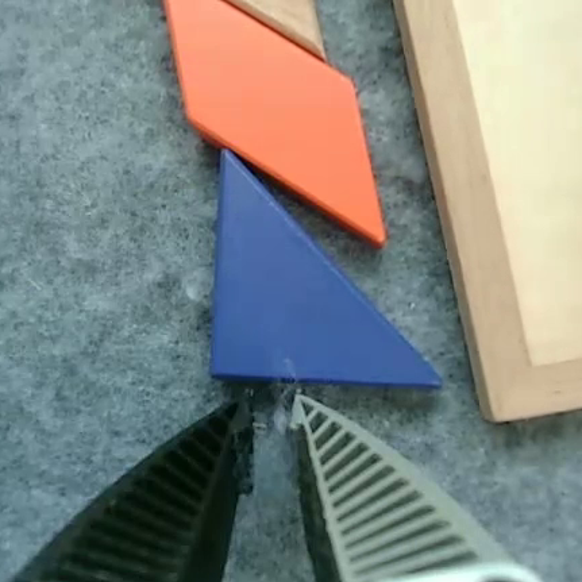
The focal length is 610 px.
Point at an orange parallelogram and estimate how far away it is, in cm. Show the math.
Location: (278, 110)
Opposite edges: (249, 161), (315, 55)
Span in the image = sqrt((315 - 249)^2 + (161 - 55)^2) = 125 px
Real span ≈ 2.5 cm
Depth = focal length * real span / span in the image = 610 * 2.5 / 125 = 12.2 cm
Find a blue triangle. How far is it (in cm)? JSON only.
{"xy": [288, 304], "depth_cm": 12.3}
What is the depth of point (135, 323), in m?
0.13
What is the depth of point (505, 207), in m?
0.13
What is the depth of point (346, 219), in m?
0.12
